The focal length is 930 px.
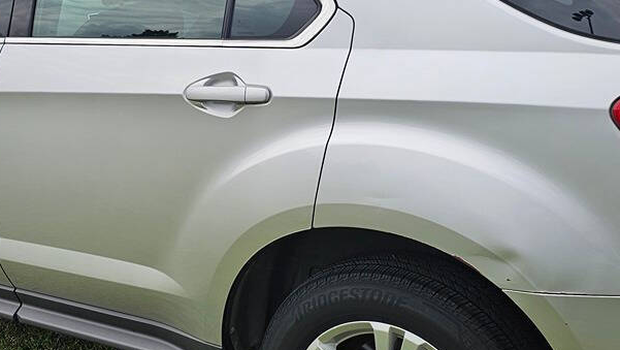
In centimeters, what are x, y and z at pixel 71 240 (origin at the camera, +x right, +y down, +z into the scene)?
(-70, 19, 270)

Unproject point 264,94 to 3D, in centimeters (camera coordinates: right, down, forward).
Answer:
(-11, -19, 226)

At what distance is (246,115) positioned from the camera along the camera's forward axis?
229 centimetres

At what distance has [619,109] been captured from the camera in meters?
1.92

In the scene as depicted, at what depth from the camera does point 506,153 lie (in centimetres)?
201

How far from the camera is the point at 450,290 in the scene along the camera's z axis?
2151mm

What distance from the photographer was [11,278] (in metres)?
2.90

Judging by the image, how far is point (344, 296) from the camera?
2.23 m

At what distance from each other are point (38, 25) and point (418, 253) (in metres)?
1.34

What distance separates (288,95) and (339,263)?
1.46ft

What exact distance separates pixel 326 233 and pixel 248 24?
57 cm

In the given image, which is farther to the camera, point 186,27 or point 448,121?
point 186,27

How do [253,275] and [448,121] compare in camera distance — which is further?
[253,275]

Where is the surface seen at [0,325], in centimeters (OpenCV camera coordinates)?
(-120, 59, 356)

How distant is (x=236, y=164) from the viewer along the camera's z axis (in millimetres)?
2316

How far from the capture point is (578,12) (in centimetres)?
203

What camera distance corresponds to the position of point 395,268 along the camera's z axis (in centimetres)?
222

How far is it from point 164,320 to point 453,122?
1.07 metres

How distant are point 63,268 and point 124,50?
695 mm

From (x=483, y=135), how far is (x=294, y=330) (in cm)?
69
